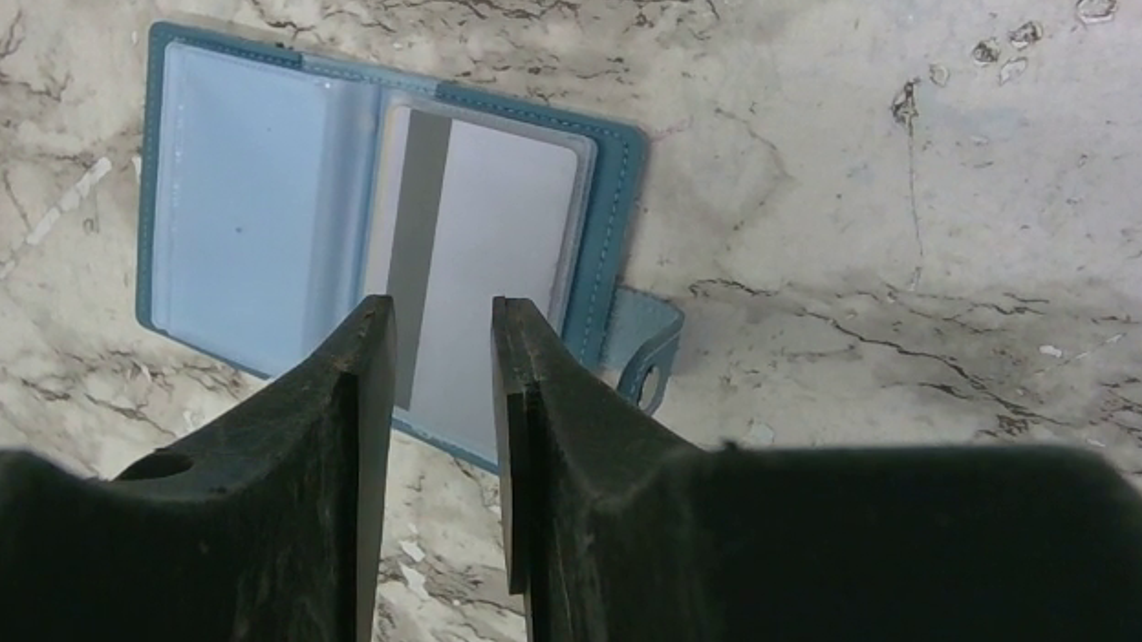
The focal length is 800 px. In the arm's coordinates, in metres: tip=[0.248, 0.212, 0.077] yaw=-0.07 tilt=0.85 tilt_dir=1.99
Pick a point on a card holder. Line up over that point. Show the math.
Card holder: pixel (279, 172)
Spot straight below the gripper: (558, 255)
Gap right in the image: about -0.083 m
Gap up in the image: about 0.018 m
Image right, in the arm's axes = (cos(yaw), sin(yaw)) = (cos(-0.07), sin(-0.07)) = (0.998, -0.070)
Image up, in the arm's axes = (-sin(yaw), cos(yaw)) = (0.070, 0.998)
Move = gap right * image right + gap up * image up = -0.083 * (0.998, -0.070) + 0.018 * (0.070, 0.998) = (-0.082, 0.024) m
Goal = tip + move = (0.248, 0.212) + (-0.082, 0.024) = (0.166, 0.236) m
Length of the move = sqrt((-0.082)^2 + 0.024^2) = 0.085 m
Lined up before moving (within 0.02 m)? 0.085 >= 0.02, so no
